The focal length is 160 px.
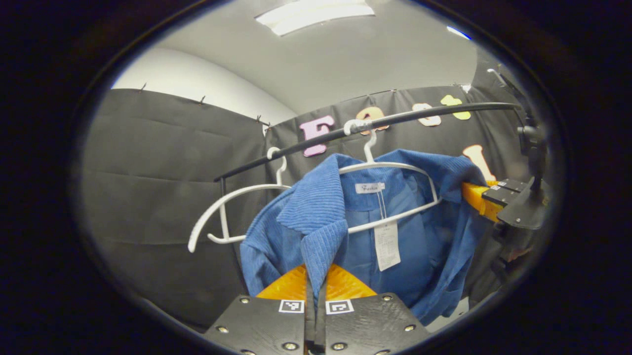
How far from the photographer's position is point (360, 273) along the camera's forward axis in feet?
0.663

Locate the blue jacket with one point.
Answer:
[355, 231]

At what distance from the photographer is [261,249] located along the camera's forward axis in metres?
0.164

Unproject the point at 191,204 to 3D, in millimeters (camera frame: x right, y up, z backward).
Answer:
(-724, -173, -697)

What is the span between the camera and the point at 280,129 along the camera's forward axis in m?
1.380

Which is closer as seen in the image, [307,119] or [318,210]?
[318,210]

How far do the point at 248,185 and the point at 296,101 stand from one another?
2221mm

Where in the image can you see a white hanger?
(394,164)

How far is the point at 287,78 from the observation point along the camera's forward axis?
1928 mm

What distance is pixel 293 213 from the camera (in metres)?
0.139

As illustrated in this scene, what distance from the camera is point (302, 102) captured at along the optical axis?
2592 millimetres

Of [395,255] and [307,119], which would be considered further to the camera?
[307,119]

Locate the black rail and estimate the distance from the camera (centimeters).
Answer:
(375,123), 24.9 centimeters

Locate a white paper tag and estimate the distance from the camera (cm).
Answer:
(386, 244), 22.8 cm

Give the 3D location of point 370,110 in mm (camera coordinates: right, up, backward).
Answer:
(419, 600, -1059)

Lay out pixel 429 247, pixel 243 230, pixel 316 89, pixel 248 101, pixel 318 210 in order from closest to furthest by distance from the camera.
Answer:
1. pixel 318 210
2. pixel 429 247
3. pixel 243 230
4. pixel 248 101
5. pixel 316 89

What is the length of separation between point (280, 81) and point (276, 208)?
257.4cm

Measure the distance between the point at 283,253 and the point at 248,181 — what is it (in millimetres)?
1053

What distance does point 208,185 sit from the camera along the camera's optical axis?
0.837m

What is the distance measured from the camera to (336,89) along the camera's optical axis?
223.2 cm

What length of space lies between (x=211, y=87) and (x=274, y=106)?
3.888 feet
